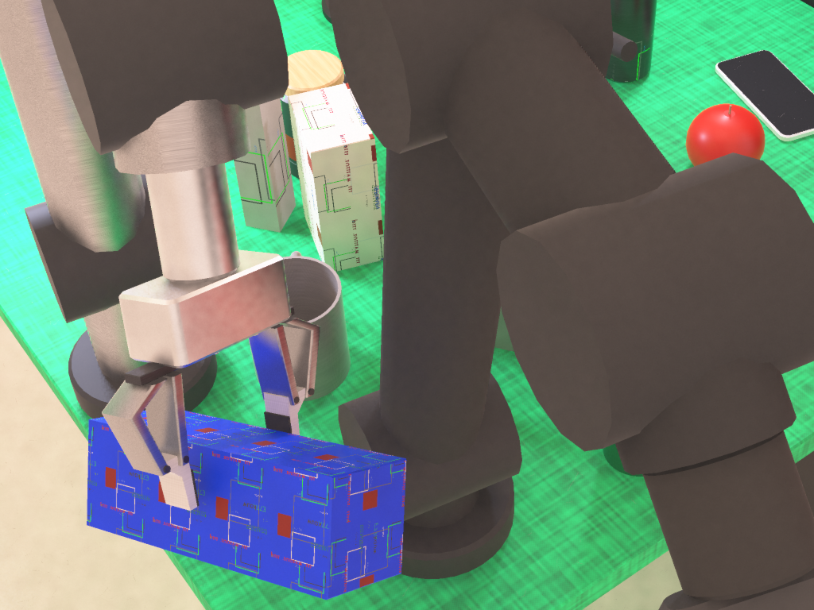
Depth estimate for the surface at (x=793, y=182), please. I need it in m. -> 1.42 m
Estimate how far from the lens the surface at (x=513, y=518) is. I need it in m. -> 1.13 m
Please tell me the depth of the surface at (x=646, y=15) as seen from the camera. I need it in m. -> 1.49 m
